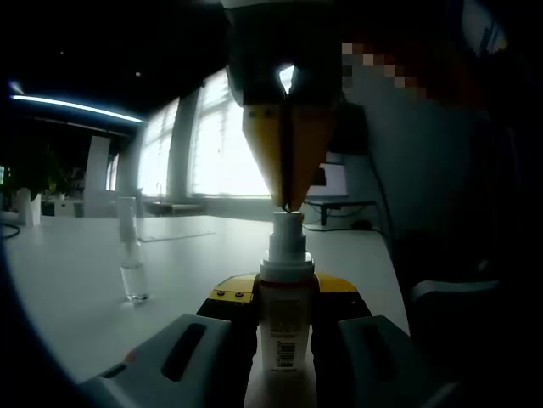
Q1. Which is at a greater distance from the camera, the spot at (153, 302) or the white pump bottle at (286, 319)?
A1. spot at (153, 302)

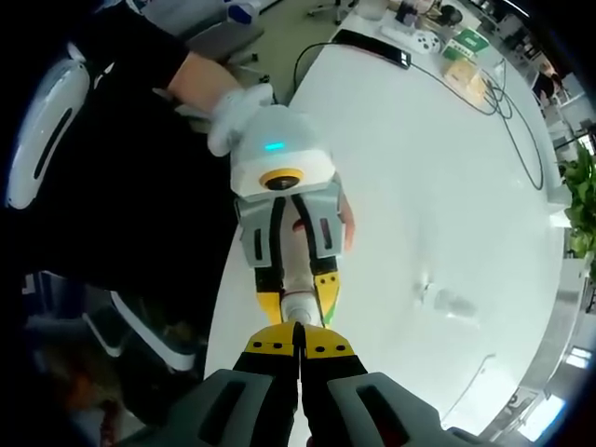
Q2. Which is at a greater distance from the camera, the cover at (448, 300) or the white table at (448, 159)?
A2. white table

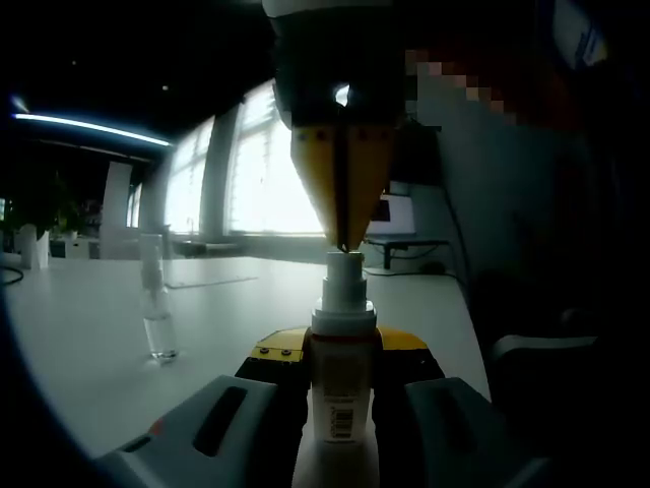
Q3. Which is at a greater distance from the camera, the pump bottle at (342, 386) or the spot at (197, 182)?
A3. spot at (197, 182)

